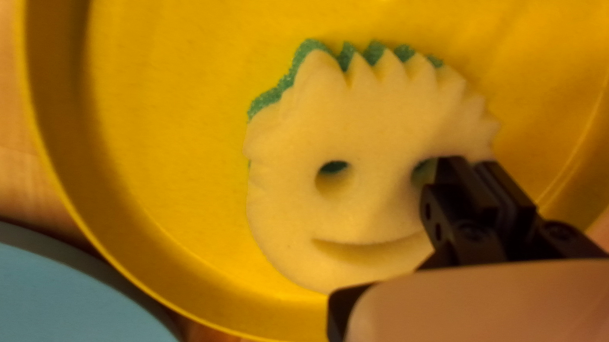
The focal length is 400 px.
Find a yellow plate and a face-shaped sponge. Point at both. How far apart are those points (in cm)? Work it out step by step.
Yellow plate: at (151, 59), depth ≈ 14.9 cm
Face-shaped sponge: at (348, 127), depth ≈ 14.0 cm
Offset in the image plane ≈ 7.7 cm
Depth offset = 14.9 - 14.0 = 0.9 cm
Straight-line distance = √(offset in the image plane² + depth offset²) = √(7.7² + 0.9²) = 7.8 cm
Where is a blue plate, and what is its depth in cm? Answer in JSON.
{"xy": [53, 328], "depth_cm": 21.8}
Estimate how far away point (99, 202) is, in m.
0.162
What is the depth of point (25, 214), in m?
0.182
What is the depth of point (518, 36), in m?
0.163
